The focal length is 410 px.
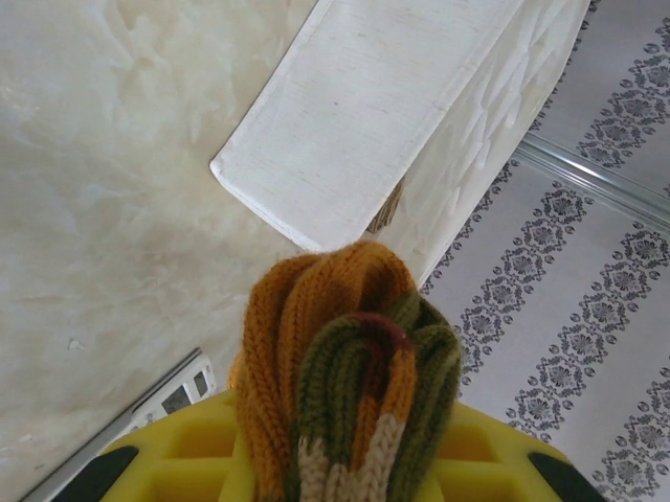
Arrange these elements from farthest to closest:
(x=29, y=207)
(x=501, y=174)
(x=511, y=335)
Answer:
(x=501, y=174)
(x=511, y=335)
(x=29, y=207)

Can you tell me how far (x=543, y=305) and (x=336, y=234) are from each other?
563 mm

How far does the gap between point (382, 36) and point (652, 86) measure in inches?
17.22

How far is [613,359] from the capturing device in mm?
612

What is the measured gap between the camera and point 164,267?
0.897ft

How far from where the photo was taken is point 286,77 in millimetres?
252

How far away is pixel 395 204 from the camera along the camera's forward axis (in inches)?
10.71

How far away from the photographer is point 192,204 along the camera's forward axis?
26.0cm

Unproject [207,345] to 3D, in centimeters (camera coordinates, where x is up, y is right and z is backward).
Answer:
(-8.6, -11.3, -38.7)

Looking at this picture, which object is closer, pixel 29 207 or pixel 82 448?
pixel 29 207

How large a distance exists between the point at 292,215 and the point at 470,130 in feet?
0.752

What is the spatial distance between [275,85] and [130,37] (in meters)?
0.097

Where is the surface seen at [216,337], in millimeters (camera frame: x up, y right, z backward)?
(-79, -107, -393)

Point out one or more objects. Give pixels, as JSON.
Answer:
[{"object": "socks", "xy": [340, 377]}]

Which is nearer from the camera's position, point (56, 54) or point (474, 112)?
point (56, 54)

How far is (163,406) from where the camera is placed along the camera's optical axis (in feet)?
1.153

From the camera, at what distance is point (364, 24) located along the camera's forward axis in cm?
24.3

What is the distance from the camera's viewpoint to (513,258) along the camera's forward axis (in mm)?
684
